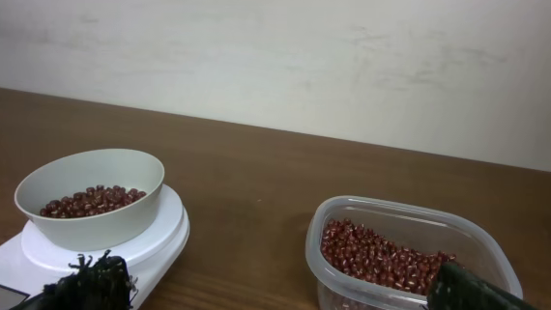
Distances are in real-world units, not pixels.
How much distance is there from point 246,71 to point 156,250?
0.410m

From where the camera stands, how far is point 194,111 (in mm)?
673

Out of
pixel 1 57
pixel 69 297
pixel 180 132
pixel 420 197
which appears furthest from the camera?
pixel 1 57

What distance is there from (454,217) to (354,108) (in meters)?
0.338

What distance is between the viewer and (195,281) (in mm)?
302

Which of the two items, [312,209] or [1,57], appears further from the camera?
[1,57]

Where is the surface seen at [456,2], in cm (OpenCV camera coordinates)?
(28.5, -24.0, 48.5)

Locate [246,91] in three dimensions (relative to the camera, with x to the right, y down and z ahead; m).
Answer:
(-0.058, -0.126, 0.628)

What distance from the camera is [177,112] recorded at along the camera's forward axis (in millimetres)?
684

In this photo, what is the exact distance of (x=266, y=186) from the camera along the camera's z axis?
1.493 ft

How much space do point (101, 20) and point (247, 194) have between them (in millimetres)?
485

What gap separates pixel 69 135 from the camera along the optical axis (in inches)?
22.02

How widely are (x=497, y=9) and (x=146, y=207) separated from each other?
56.8cm

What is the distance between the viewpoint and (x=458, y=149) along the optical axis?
58.2 centimetres

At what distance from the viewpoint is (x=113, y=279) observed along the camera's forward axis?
0.085 metres

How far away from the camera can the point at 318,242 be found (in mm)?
253

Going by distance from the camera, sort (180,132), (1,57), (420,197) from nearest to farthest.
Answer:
(420,197)
(180,132)
(1,57)

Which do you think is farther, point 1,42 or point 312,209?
point 1,42

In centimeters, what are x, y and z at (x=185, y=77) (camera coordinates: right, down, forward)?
(-18.3, -15.7, 64.5)

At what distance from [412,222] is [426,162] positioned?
0.300 metres

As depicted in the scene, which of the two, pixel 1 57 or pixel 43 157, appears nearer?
pixel 43 157

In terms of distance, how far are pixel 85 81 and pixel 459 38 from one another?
0.747 meters

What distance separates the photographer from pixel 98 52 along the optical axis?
2.183 ft
